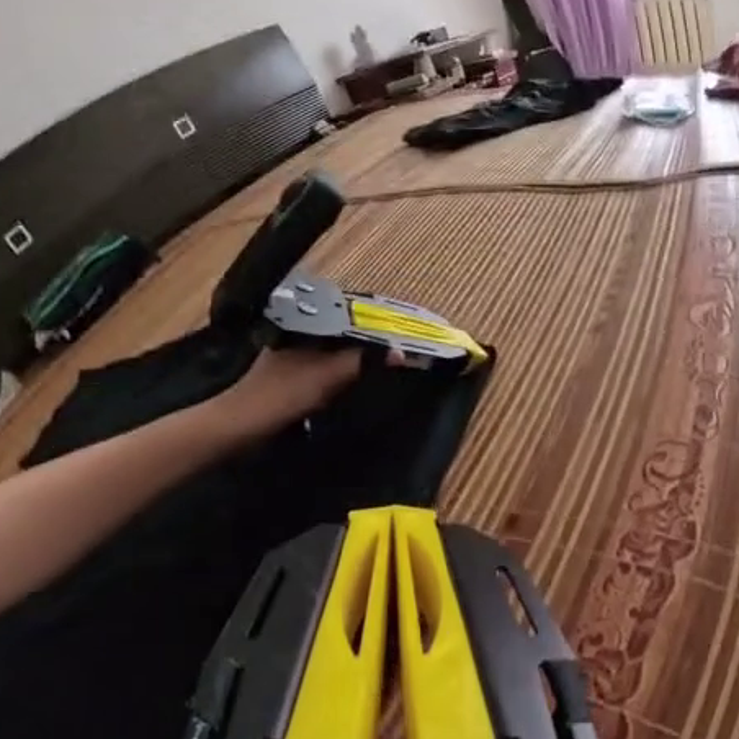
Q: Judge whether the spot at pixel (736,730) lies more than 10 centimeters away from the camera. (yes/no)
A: Yes
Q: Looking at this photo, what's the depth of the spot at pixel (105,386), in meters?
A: 0.991 meters
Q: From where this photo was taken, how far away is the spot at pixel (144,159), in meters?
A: 2.055 meters
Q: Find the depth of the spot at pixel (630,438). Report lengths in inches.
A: 14.0 inches
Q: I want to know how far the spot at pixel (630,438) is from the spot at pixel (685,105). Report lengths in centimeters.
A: 118.9 centimeters
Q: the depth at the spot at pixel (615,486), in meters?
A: 0.331 meters
